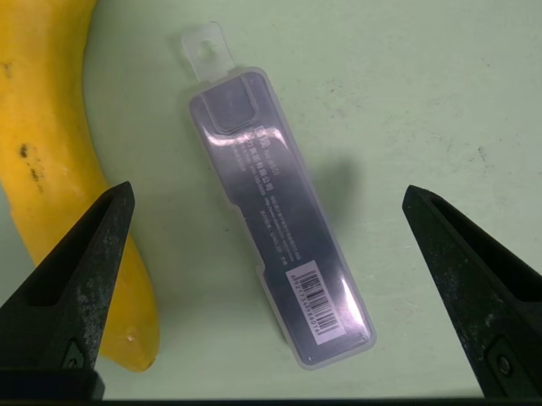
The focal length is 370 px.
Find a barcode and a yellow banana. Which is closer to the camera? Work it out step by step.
Barcode: at (316, 302), depth ~ 15.0 cm
Yellow banana: at (43, 170), depth ~ 12.8 cm
Depths: 12.8 < 15.0
Closer to the camera: yellow banana
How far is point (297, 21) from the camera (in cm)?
15.4
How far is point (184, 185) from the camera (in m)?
0.163
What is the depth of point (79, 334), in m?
0.079
